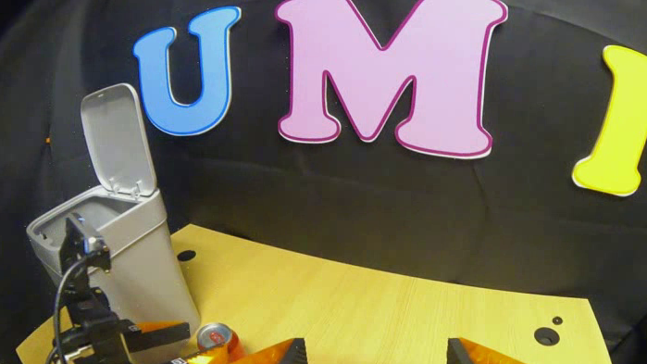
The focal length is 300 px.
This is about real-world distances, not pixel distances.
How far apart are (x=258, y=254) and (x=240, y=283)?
0.107 metres

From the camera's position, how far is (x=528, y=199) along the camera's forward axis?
36.8cm

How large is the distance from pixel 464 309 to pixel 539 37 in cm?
51.2

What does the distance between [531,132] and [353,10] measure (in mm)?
317

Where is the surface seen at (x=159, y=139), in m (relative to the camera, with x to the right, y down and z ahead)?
(-0.376, -0.121, 0.597)

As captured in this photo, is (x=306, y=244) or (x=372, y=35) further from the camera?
(x=306, y=244)

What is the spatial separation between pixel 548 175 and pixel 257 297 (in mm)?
543

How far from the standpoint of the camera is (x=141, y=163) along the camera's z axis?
363 millimetres

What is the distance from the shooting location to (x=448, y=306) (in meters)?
0.443

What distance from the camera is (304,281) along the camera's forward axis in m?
0.543

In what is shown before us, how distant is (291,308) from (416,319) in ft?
0.719

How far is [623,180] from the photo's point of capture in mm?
275

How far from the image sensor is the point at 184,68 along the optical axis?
1.669ft

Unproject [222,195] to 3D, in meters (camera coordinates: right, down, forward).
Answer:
(-0.225, 0.029, 0.630)

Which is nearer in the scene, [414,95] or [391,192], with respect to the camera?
[414,95]

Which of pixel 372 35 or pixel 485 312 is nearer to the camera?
pixel 372 35

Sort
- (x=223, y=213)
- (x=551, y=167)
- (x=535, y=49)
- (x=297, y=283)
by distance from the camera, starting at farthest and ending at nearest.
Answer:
(x=223, y=213)
(x=297, y=283)
(x=551, y=167)
(x=535, y=49)

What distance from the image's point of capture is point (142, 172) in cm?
36.9

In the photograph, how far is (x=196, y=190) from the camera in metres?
0.648

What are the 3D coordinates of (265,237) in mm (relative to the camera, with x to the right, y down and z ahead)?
(-133, 137, 644)

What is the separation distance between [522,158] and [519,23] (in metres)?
0.224

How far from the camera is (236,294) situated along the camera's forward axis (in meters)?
0.510

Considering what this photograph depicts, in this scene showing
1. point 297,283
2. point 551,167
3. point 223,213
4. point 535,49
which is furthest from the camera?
point 223,213
